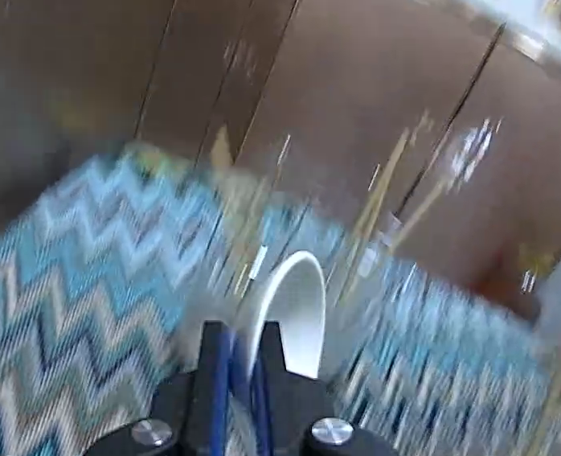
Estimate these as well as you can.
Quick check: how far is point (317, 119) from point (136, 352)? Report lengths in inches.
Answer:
37.1 in
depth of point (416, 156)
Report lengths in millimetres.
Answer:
1171 mm
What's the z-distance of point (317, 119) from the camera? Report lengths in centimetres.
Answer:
120.7 cm
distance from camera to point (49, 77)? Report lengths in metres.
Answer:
0.400 m
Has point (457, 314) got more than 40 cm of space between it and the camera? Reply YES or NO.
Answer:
YES
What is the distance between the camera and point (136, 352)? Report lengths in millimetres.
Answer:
365 mm
